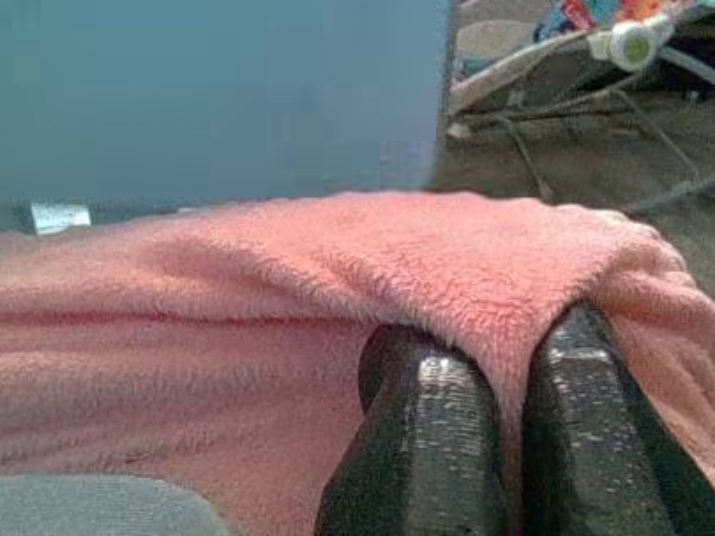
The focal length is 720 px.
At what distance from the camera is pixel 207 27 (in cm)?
31.6

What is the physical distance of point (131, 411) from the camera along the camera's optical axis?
4.57 inches

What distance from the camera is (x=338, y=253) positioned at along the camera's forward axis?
0.102m

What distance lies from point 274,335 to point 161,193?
26.7cm

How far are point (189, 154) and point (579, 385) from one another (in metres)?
0.303

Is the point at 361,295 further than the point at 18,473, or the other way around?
the point at 18,473

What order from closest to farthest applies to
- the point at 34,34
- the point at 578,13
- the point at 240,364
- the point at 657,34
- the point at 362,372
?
1. the point at 362,372
2. the point at 240,364
3. the point at 34,34
4. the point at 657,34
5. the point at 578,13

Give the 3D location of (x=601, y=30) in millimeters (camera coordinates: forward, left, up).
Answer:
(982, -342, 333)

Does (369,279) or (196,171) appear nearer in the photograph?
(369,279)

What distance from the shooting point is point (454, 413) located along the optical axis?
0.218ft

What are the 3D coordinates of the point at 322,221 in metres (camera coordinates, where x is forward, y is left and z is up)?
(0.119, 0.006, 0.007)

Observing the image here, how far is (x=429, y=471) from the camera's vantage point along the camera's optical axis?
2.39 inches

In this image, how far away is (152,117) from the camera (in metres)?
0.341

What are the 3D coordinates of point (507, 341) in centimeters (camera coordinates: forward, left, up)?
(7.4, -1.6, -0.8)

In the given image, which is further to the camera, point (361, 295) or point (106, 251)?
point (106, 251)

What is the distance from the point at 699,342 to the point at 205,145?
26.4 cm

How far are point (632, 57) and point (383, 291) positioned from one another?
0.996 meters

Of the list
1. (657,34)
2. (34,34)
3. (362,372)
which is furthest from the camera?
(657,34)

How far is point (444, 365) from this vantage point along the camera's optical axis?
0.237ft

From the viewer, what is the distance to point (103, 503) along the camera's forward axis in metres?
0.107

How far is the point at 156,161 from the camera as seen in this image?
35.2 cm

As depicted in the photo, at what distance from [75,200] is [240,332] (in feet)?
0.948

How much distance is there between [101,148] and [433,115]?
0.159 m
